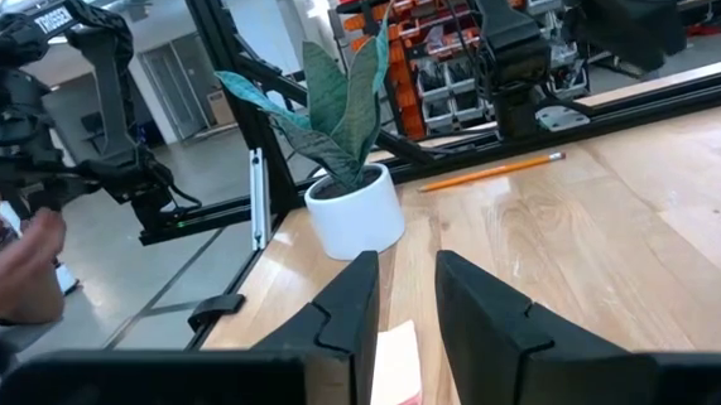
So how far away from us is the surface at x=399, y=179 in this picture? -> Roughly 23.3 inches.
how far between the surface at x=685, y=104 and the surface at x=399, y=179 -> Estimated: 14.6 inches.
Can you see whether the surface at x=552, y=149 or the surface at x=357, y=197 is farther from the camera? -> I think the surface at x=552, y=149.
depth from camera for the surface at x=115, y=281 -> It's roughly 115.7 inches from the lens.
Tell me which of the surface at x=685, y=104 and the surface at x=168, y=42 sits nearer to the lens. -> It's the surface at x=685, y=104.
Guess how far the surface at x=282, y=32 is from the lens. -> Looks like 183.2 inches.
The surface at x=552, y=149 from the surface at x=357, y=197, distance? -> I'd say 11.5 inches.
